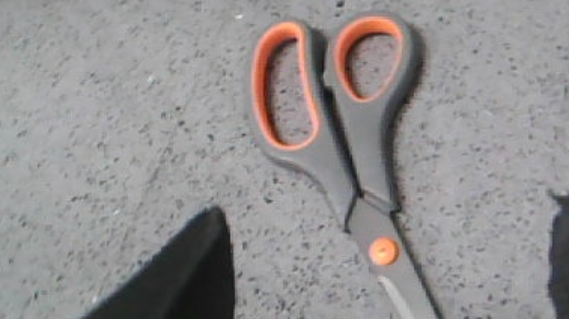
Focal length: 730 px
Input: How far forward must the end effector still travel before its fingertips draw level with the scissors at 345,151? Measure in millimeters. Tell me briefly.
Output: Looks like 165 mm.
Input: Sideways move to line up with the scissors at 345,151, please. Measure in millimeters. Tell me briefly.
Output: 18 mm left or so.
